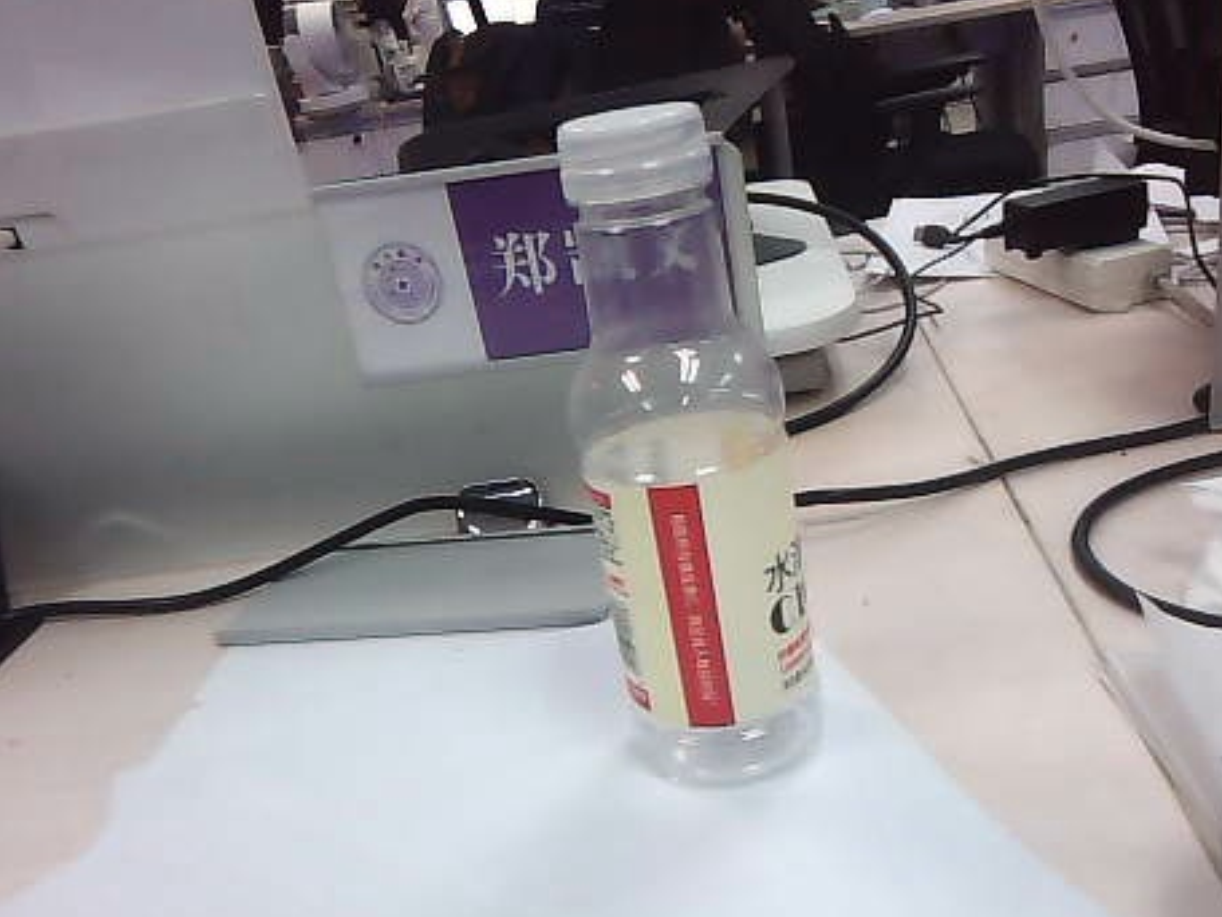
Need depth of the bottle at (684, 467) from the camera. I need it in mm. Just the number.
345
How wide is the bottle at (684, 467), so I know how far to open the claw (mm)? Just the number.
61
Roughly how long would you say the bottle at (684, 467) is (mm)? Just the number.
200
